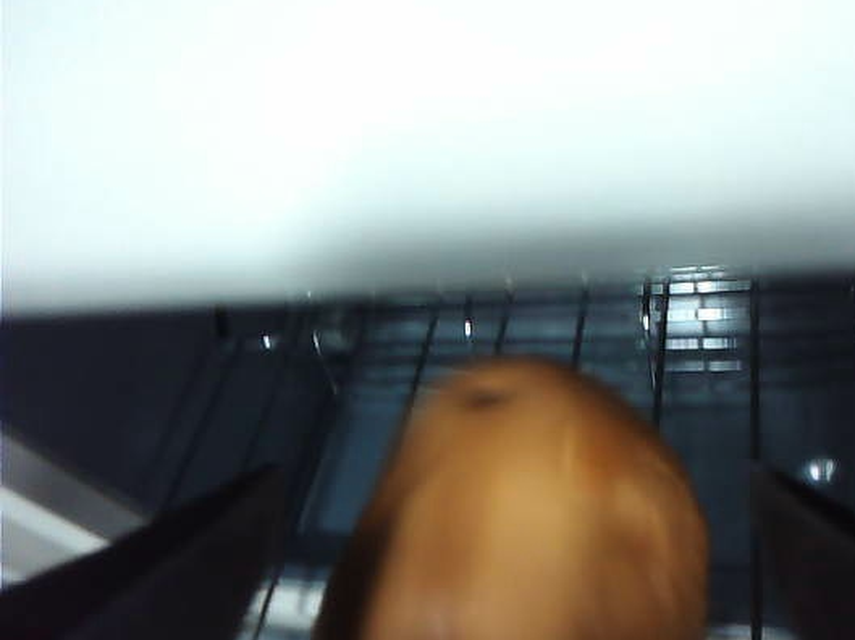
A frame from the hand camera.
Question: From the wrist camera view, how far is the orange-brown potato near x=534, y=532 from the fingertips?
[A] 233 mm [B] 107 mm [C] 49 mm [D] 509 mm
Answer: [C]

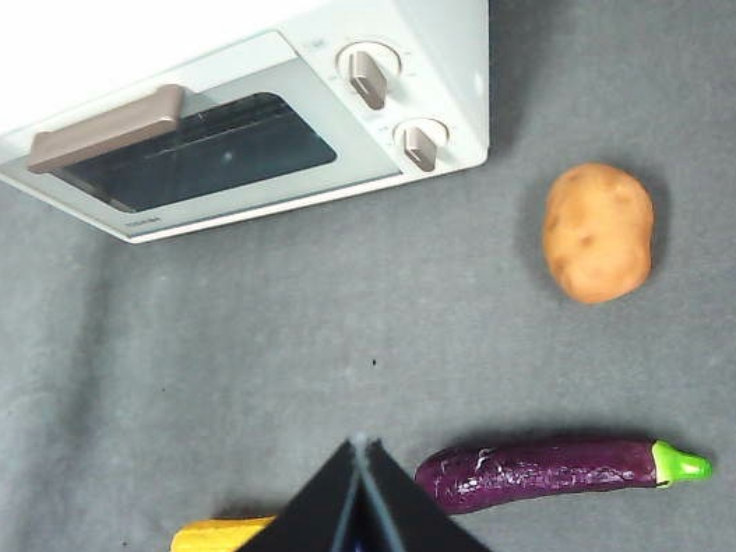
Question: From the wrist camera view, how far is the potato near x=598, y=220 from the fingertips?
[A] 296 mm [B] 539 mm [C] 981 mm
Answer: [A]

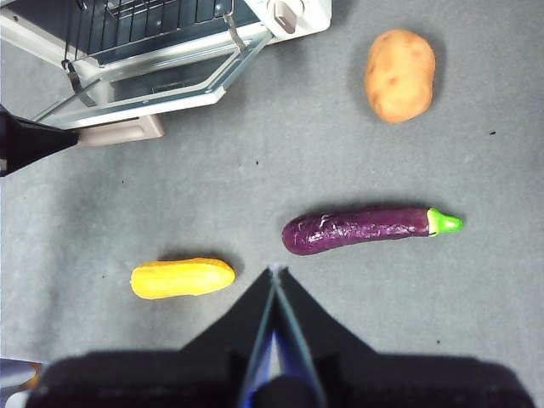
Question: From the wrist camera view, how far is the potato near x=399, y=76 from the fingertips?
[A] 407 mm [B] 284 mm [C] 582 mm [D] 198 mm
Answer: [B]

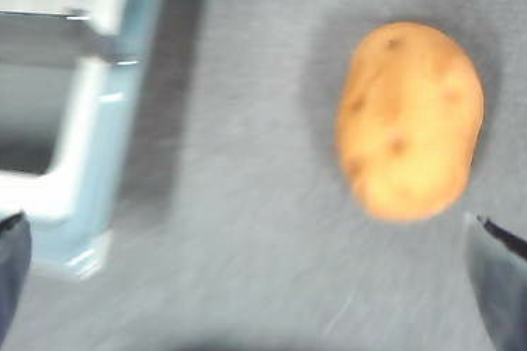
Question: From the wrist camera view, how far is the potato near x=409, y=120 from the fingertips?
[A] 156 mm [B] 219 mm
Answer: [A]

